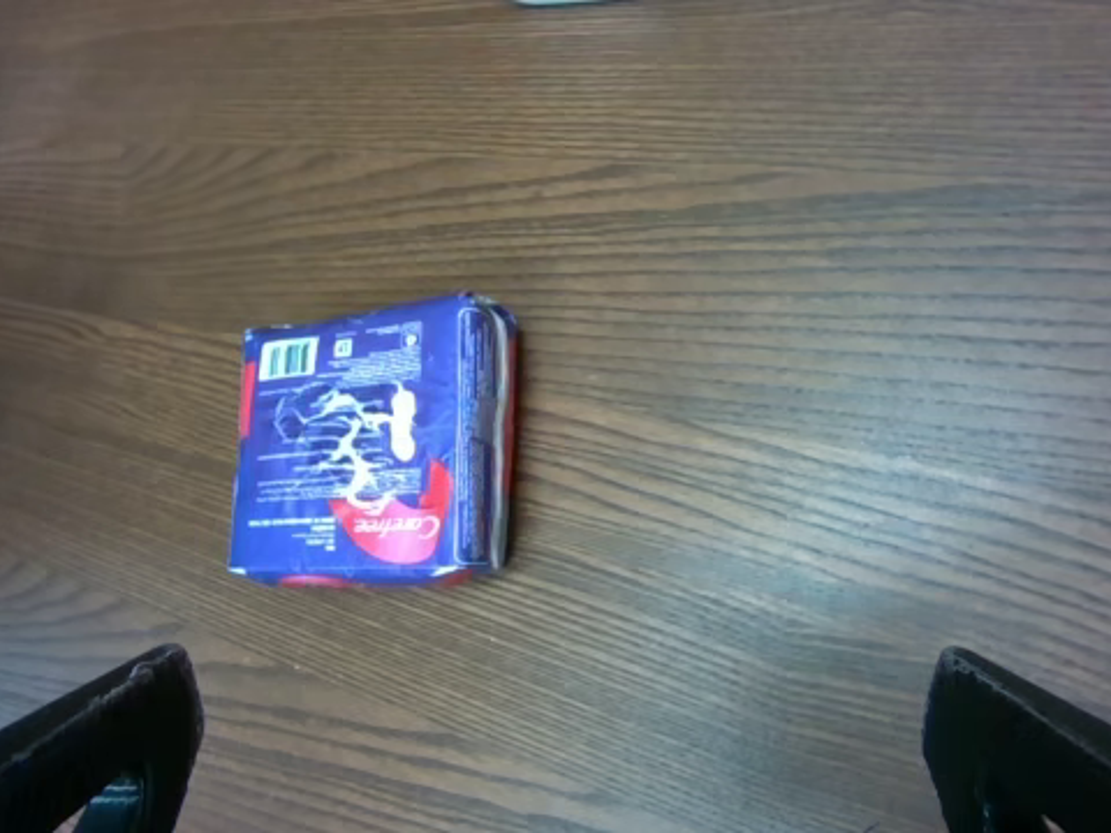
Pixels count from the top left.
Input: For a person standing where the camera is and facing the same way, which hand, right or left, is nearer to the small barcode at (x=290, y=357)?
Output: left
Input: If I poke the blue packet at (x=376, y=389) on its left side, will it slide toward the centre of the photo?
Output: yes
